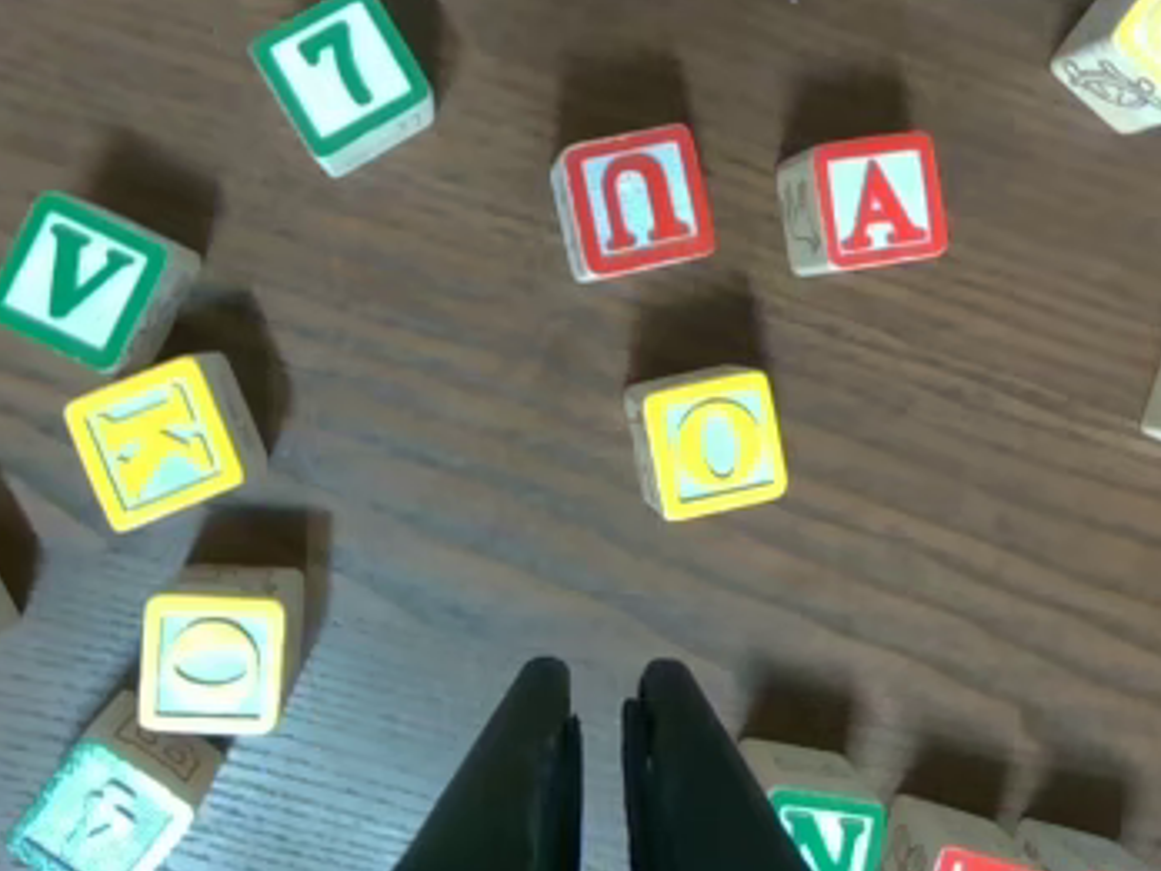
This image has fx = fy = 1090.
> What's the z-distance of the green cube seen at (338, 68) from the camera, in cm? Digits only.
23.5
> How wide does the hand have to open to take the yellow cube seen at (702, 415), in cm? Digits only.
3.4
> Looking at this photo, what's the depth of the yellow cube seen at (702, 415), in cm? Digits only.
24.6
